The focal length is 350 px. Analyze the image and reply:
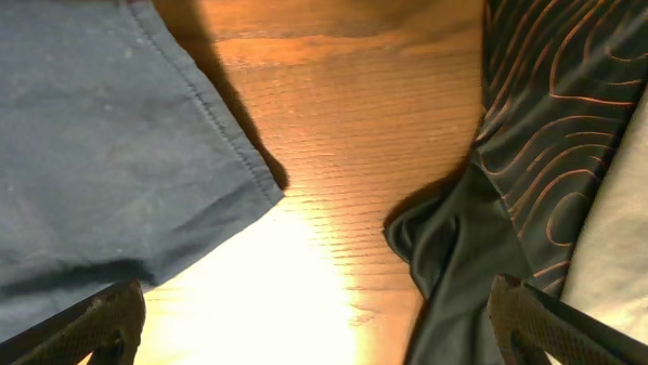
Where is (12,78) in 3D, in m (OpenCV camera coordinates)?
(-0.212, -0.071, 0.229)

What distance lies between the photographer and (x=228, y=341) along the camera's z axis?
0.266m

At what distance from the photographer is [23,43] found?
22.5cm

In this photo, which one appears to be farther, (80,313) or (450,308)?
(450,308)

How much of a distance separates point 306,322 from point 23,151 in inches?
9.32

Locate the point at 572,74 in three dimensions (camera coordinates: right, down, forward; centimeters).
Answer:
(15.4, -6.7, 21.9)

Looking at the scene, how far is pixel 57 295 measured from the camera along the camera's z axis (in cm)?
26.0

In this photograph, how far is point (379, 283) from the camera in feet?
0.839

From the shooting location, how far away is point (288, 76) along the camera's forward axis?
0.748 feet

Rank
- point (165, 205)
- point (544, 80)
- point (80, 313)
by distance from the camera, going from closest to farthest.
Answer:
point (80, 313) → point (544, 80) → point (165, 205)

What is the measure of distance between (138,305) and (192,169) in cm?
15.9

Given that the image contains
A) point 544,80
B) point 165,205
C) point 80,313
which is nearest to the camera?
point 80,313

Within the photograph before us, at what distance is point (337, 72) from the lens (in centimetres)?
22.7

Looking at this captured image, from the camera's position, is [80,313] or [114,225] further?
[114,225]

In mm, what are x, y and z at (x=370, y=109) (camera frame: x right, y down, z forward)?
(30, -48, 232)

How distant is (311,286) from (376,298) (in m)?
0.048

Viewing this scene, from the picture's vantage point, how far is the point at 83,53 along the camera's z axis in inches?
8.89

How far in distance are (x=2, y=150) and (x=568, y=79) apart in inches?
15.03

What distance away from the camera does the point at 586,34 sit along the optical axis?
0.705ft

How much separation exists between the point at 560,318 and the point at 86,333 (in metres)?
0.097

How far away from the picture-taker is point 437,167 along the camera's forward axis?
23.9 cm

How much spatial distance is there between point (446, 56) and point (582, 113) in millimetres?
92
